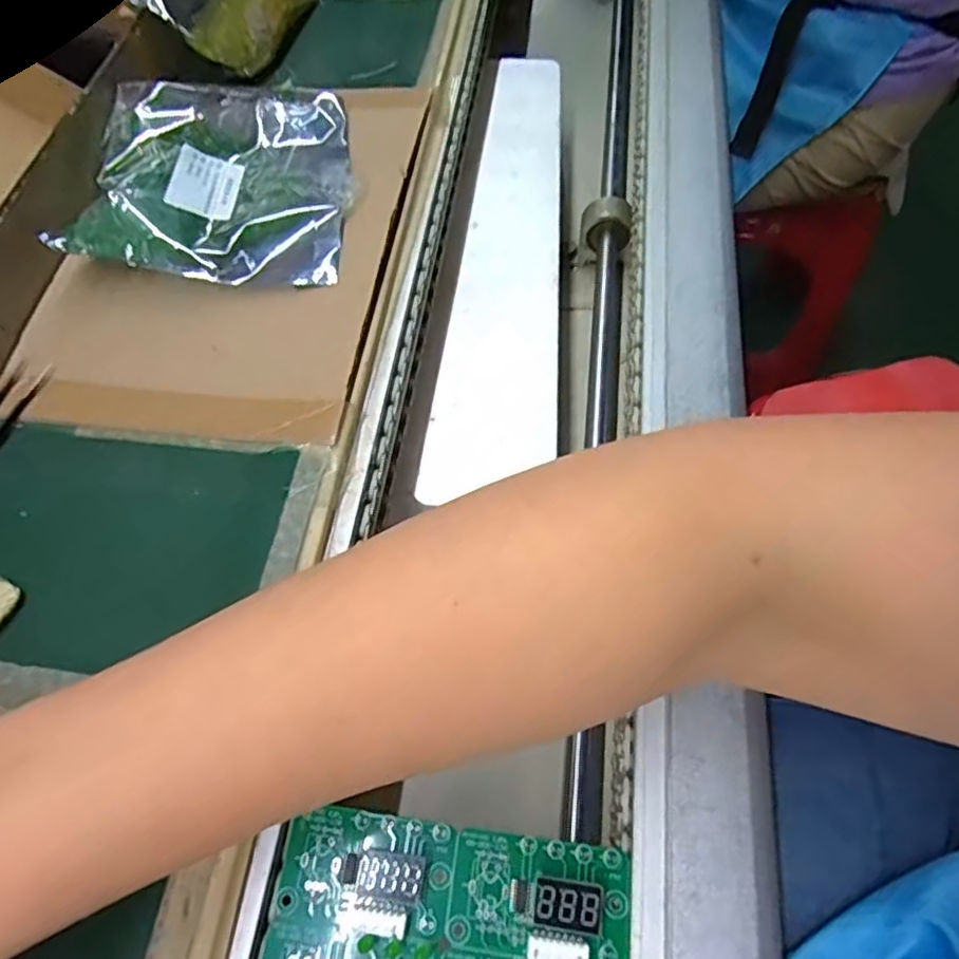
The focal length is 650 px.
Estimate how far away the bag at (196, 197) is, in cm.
37.8
